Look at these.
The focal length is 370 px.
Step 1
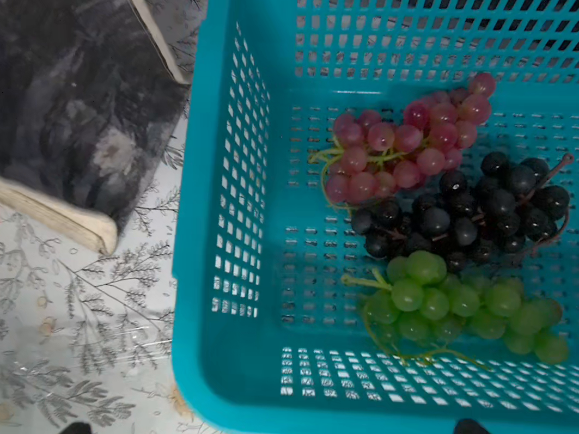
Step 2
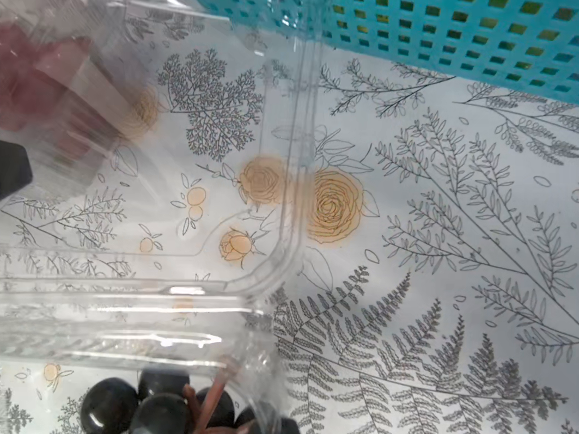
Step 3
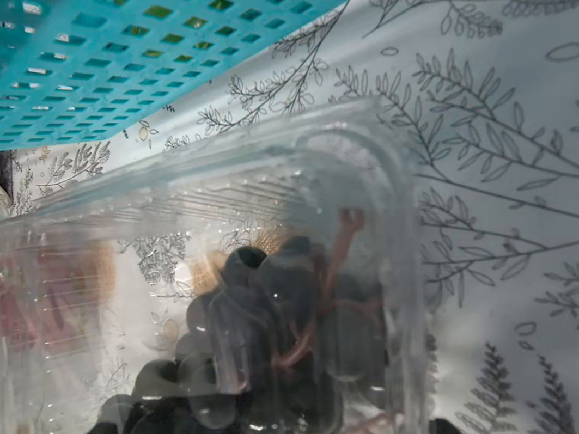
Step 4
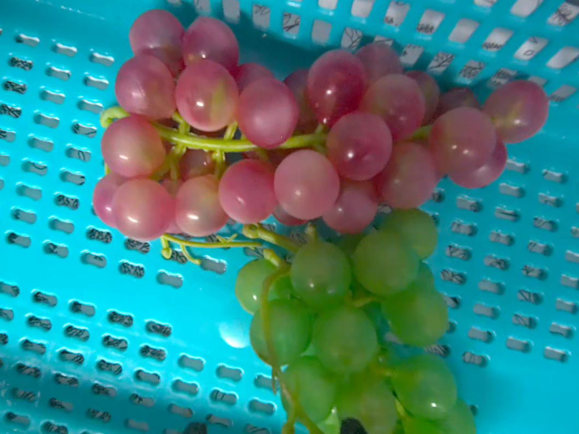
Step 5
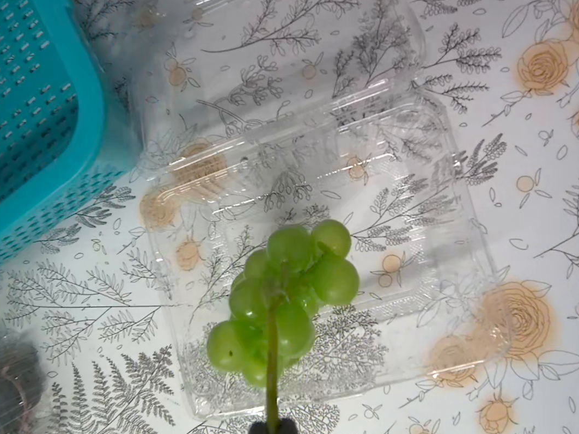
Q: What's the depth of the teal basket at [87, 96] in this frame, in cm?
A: about 15.6 cm
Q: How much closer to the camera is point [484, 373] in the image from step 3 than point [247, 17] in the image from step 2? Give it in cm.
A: 12.1 cm
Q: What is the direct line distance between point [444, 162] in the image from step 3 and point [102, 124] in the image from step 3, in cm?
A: about 15.8 cm
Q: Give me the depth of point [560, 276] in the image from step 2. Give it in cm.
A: about 18.3 cm
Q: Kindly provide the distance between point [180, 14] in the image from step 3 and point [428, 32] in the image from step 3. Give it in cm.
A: about 7.6 cm
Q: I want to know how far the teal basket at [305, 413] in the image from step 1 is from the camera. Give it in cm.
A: about 16.0 cm
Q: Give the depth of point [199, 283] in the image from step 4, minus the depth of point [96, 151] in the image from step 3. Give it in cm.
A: -8.9 cm
